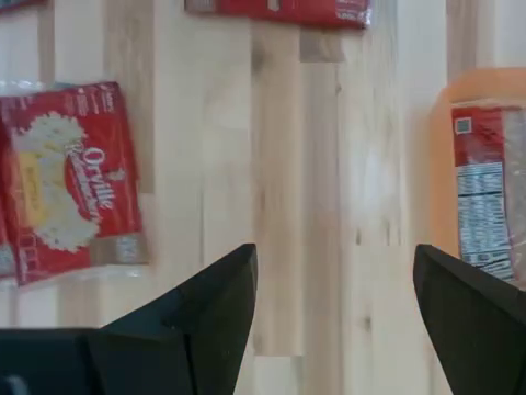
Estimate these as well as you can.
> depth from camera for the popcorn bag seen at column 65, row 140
Approximately 29.4 centimetres.
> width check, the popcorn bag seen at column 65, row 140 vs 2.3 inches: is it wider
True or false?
true
